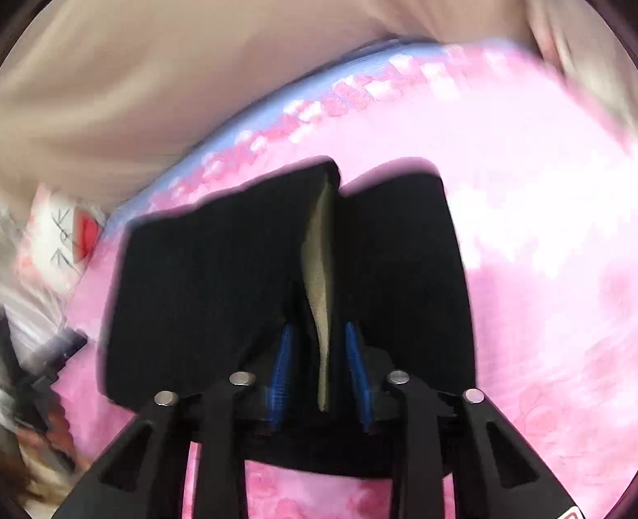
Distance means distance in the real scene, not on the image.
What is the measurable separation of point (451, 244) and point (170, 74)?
0.44 m

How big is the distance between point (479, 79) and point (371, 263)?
1.034ft

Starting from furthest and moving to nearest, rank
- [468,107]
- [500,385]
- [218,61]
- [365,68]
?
1. [365,68]
2. [218,61]
3. [468,107]
4. [500,385]

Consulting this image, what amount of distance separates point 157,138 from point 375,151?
43.2cm

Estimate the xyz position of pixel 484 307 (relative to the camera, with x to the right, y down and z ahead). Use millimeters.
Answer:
(101, 29, 128)

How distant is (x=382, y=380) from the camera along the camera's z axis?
0.08 metres

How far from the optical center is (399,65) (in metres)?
0.31

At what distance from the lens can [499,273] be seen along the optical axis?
13.2 centimetres

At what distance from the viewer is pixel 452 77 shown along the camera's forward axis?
24.6 cm

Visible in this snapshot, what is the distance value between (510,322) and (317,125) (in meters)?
0.34

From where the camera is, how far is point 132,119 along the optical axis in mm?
314

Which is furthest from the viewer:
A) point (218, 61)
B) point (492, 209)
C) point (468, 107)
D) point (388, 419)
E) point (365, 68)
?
point (365, 68)

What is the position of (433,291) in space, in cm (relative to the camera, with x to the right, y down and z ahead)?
(7.0, 1.9, 14.1)

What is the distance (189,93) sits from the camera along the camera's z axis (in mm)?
311

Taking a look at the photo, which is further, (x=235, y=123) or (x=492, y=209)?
(x=235, y=123)

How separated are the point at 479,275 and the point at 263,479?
0.21 m

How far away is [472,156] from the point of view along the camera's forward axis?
183 mm

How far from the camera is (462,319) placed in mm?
128

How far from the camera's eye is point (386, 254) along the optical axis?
0.520 ft

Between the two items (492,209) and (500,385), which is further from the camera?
(492,209)

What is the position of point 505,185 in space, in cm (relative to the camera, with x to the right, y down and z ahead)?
(14.9, -6.0, 15.4)

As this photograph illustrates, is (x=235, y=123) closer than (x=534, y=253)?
No

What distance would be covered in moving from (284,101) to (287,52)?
11.7 centimetres
